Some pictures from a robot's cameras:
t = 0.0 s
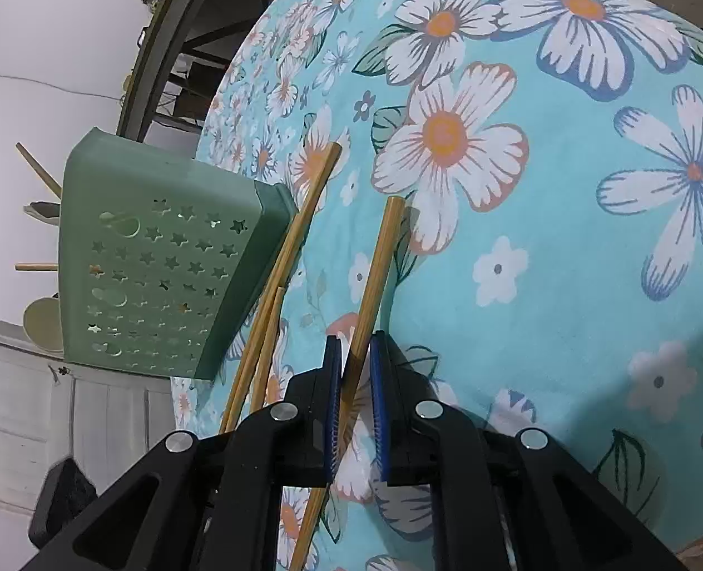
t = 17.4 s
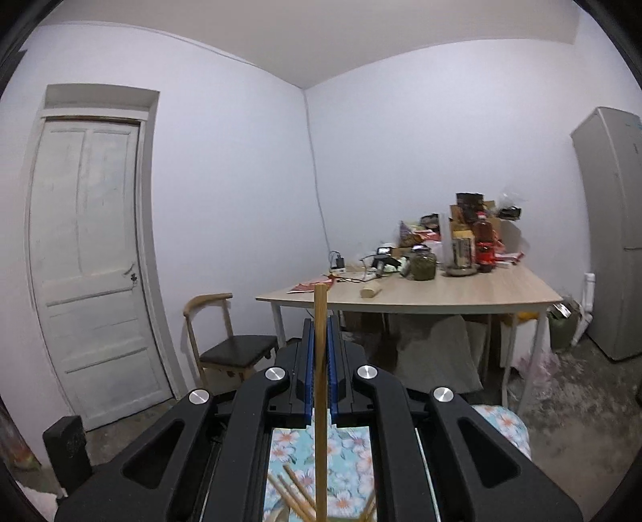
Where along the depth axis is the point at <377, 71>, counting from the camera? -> roughly 189.0 centimetres
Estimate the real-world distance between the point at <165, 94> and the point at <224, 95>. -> roughly 53.8 centimetres
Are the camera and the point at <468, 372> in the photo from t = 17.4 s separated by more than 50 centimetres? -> yes
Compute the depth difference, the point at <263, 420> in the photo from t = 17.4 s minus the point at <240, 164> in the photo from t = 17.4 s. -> roughly -161.6 centimetres
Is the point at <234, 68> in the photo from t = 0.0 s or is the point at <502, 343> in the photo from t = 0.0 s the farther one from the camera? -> the point at <234, 68> in the photo from t = 0.0 s
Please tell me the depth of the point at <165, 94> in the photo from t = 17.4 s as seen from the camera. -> roughly 112.1 centimetres
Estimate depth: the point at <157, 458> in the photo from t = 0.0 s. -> roughly 6.2 centimetres
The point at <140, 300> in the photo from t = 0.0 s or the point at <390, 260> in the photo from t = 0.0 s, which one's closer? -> the point at <390, 260> in the photo from t = 0.0 s
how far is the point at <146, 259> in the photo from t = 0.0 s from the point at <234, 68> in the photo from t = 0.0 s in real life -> roughly 39.6 centimetres
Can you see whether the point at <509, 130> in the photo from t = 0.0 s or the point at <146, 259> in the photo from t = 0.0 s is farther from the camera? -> the point at <146, 259> in the photo from t = 0.0 s
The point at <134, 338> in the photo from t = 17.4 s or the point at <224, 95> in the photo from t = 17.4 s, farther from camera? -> the point at <224, 95> in the photo from t = 17.4 s
